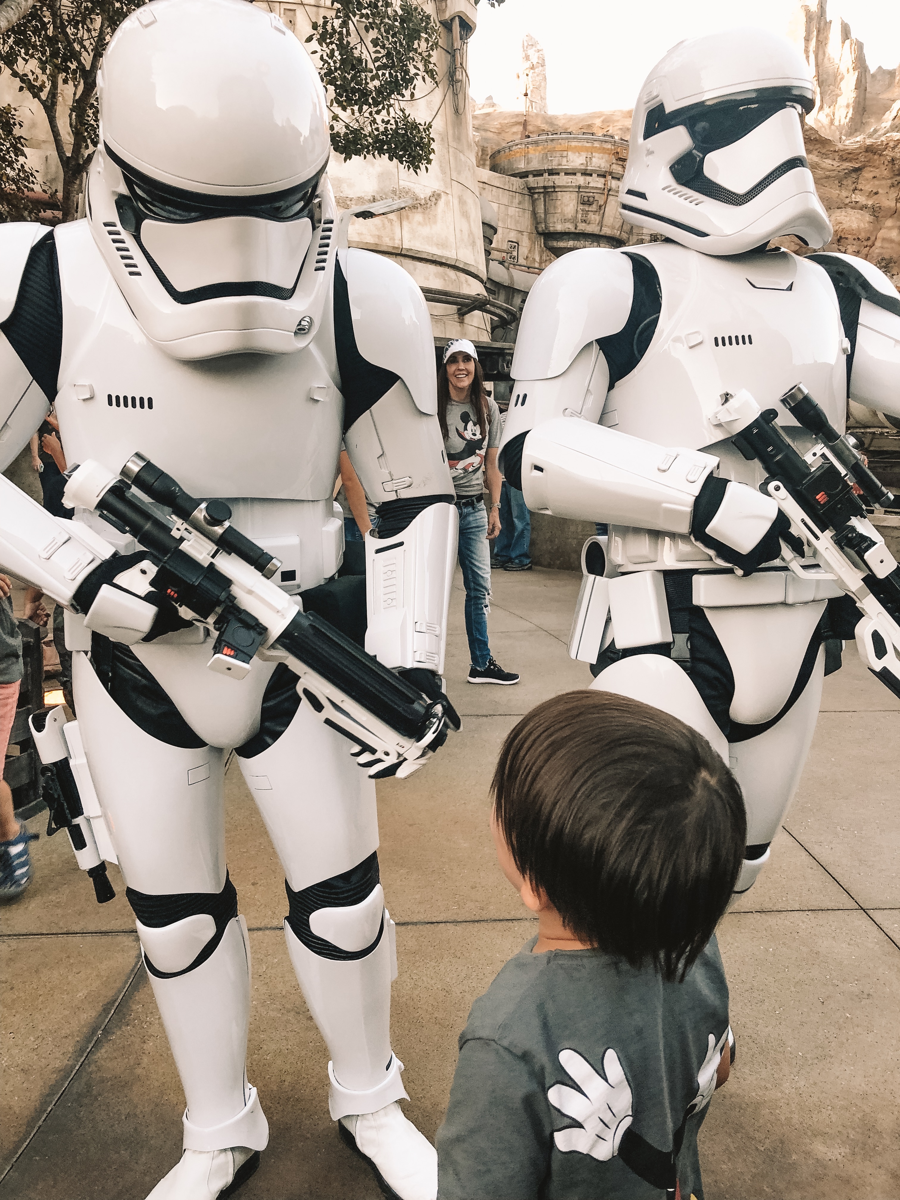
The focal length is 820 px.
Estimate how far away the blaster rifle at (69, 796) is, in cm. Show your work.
Edges: (43, 711), (97, 899)
Actual size ≈ 33.7 cm
Size in pixels = √((97 − 43)² + (899 − 711)²) = 196 px
Distance = focal length × actual size ÷ size in pixels = 820 × 33.7 ÷ 196 = 141.0 cm
